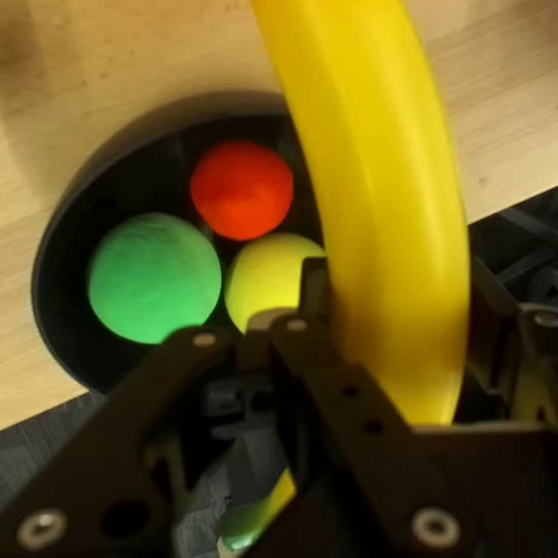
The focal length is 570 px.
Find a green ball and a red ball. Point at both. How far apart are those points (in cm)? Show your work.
Green ball: at (156, 264), depth ≈ 24.3 cm
Red ball: at (242, 175), depth ≈ 23.8 cm
Difference across the image ≈ 5.3 cm
Depth difference = 24.3 - 23.8 = 0.5 cm
Distance = √(difference across the image² + depth difference²) = √(5.3² + 0.5²) = 5.3 cm
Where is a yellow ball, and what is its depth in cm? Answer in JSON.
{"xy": [266, 268], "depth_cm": 25.6}
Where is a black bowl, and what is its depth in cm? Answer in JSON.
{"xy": [132, 180], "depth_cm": 25.8}
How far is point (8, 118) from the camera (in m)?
0.23
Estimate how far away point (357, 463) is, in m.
0.08
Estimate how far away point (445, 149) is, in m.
0.13
